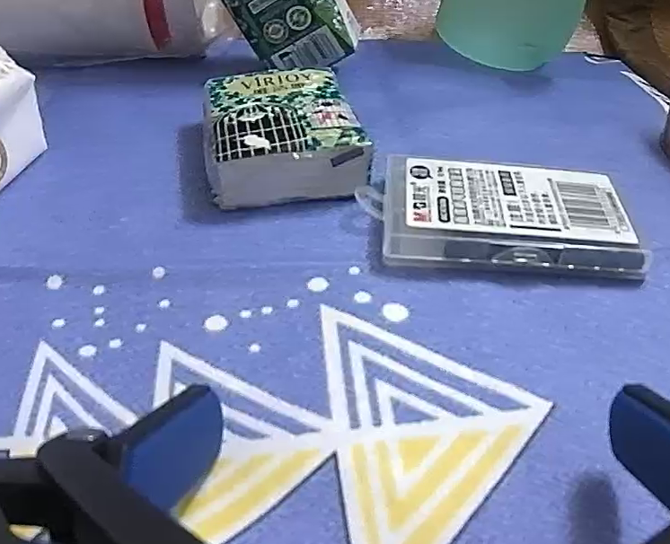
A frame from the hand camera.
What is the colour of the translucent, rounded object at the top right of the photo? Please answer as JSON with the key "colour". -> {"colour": "teal"}
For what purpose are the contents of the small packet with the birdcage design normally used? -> Wiping hands or face
how far away is the point at (605, 487) from the camera in this shot
Answer in a sentence. -> From the viewpoint of this photo, the point at (605, 487) is 14.3 cm away.
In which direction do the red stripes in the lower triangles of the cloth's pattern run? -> Those stripes are yellow, not red.
Out of the point at (83, 102) and the point at (666, 284), which is closer in? Answer in a sentence. -> Of the point at (666, 284) and the point at (83, 102), the one nearer the lens is the point at (666, 284).
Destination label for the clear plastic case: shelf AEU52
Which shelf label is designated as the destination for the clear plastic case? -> The clear plastic case should go to shelf AEU52.
Pick the farther one: the point at (437, 44) or the point at (162, 5). Answer in a sentence. -> Comparing how far the point at (437, 44) and the point at (162, 5) are from the camera, the farther is the point at (437, 44).
From this vantage point, how far off is the blue-clothed tabletop @ (498, 339)? Answer in a sentence. -> The blue-clothed tabletop @ (498, 339) is at a depth of 18.3 cm.
